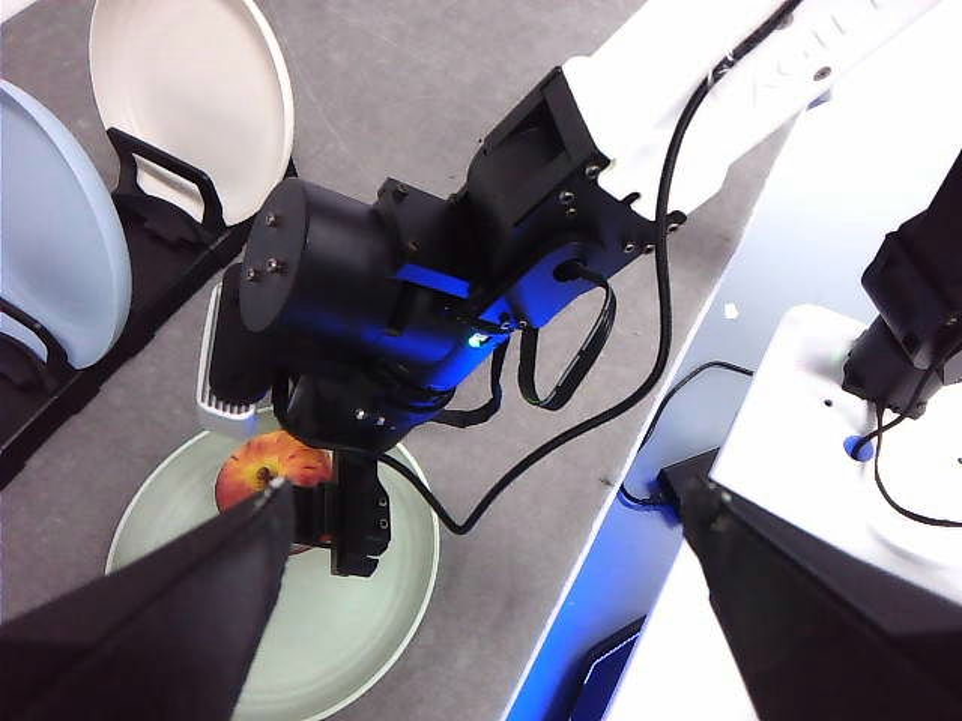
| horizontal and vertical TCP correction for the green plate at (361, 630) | Left 78 mm, down 221 mm. |
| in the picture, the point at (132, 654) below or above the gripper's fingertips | Below. |
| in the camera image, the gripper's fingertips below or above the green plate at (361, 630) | Above. |
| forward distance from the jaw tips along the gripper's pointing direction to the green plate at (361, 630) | 211 mm. |
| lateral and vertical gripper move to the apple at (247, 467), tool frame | Left 137 mm, down 118 mm. |
